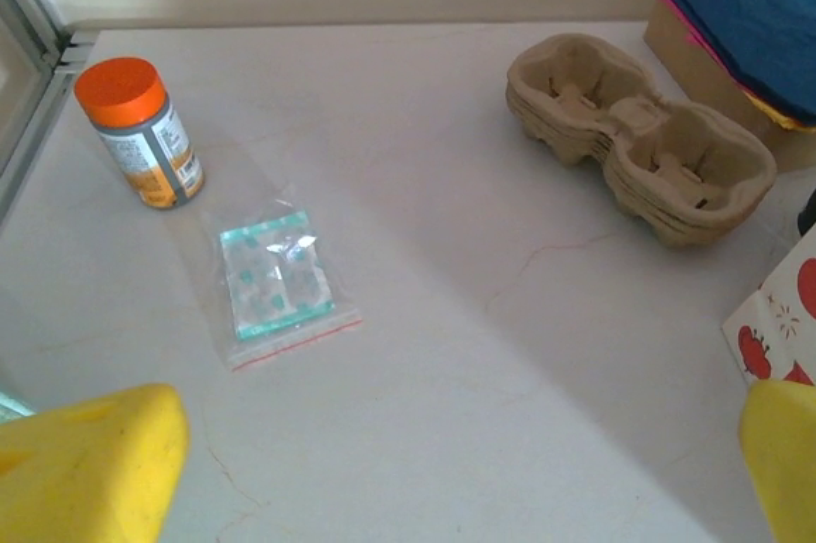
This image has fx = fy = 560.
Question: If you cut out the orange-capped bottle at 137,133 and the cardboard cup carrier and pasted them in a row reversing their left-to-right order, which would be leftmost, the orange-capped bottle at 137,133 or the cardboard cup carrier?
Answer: the cardboard cup carrier

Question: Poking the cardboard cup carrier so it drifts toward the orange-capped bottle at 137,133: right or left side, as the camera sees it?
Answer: right

